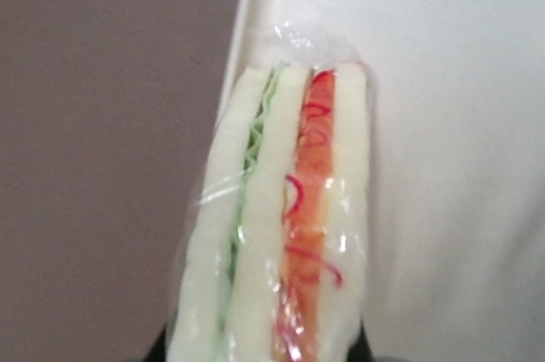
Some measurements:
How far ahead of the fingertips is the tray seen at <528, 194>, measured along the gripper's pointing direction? 0.03 meters
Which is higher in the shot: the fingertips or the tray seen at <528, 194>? the tray seen at <528, 194>
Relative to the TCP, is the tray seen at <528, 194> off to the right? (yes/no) yes
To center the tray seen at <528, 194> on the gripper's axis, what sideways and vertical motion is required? right 0.10 meters, then up 0.04 meters
